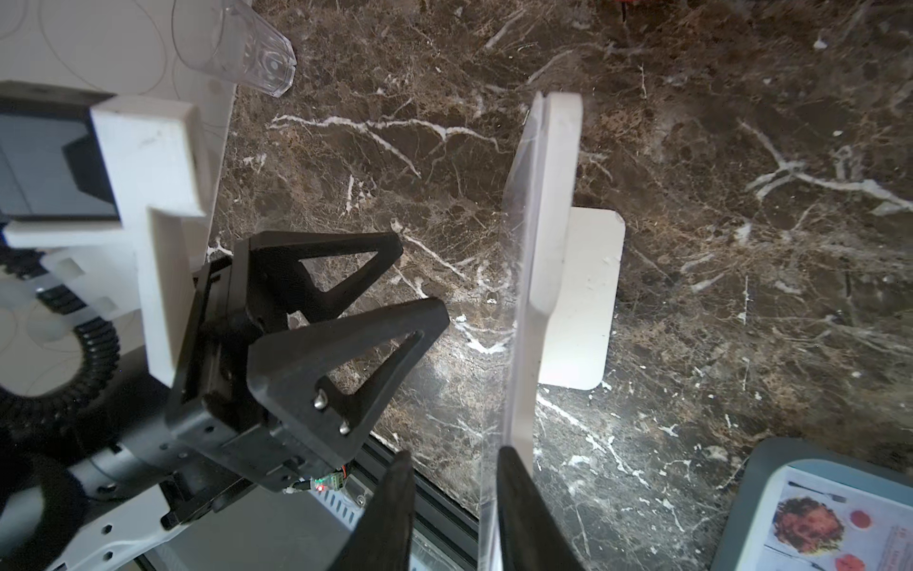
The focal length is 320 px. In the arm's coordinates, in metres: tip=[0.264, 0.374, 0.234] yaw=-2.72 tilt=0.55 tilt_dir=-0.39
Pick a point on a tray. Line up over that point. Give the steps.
Tray: pixel (752, 505)
Going straight down, the gripper lands at: (550, 325)
Gap right in the image ≈ 0.143 m
Gap up in the image ≈ -0.101 m
Image right, in the arm's axes = (cos(yaw), sin(yaw)) = (cos(-2.72), sin(-2.72)) = (-0.912, -0.409)
Image up, in the arm's axes = (-sin(yaw), cos(yaw)) = (0.409, -0.912)
Move = gap right × image right + gap up × image up = 0.143 × (-0.912, -0.409) + (-0.101) × (0.409, -0.912) = (-0.172, 0.034) m
Target = tip + move = (0.264, 0.374) + (-0.172, 0.034) = (0.092, 0.408) m
Length of the move = √((-0.172)² + 0.034²) = 0.175 m
Lined up before moving (within 0.02 m)? 0.175 ≥ 0.02, so no
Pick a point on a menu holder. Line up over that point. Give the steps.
Menu holder: pixel (553, 198)
Going straight down, the gripper lands at: (550, 325)
Gap right in the image ≈ 0.024 m
Gap up in the image ≈ 0.074 m
Image right, in the arm's axes = (cos(yaw), sin(yaw)) = (cos(-2.72), sin(-2.72)) = (-0.912, -0.409)
Image up, in the arm's axes = (-sin(yaw), cos(yaw)) = (0.409, -0.912)
Move = gap right × image right + gap up × image up = 0.024 × (-0.912, -0.409) + 0.074 × (0.409, -0.912) = (0.008, -0.077) m
Target = tip + move = (0.264, 0.374) + (0.008, -0.077) = (0.272, 0.297) m
Length of the move = √(0.008² + (-0.077)²) = 0.077 m
Lined up before moving (within 0.02 m)? 0.077 ≥ 0.02, so no
